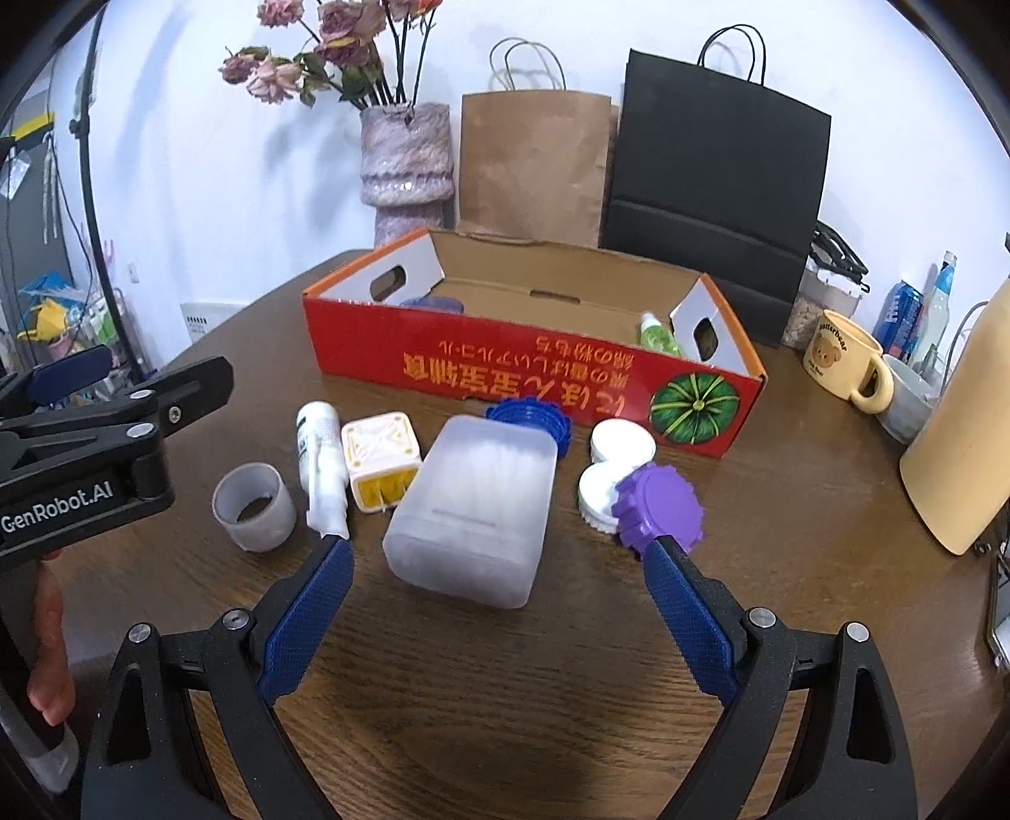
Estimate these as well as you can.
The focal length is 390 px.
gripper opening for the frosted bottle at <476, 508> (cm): 6.0
